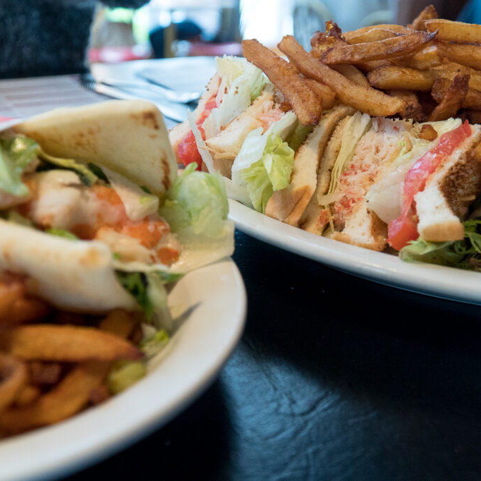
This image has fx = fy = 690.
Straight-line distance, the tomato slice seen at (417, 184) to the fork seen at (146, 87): 36.6 cm.
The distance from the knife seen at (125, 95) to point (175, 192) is 33.9 cm.
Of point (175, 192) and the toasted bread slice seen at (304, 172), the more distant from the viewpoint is the toasted bread slice seen at (304, 172).
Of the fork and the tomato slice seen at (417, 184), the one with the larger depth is the fork.
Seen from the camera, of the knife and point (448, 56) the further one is the knife.
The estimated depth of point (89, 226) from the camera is 22.6 cm.
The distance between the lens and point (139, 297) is 22.0 cm.
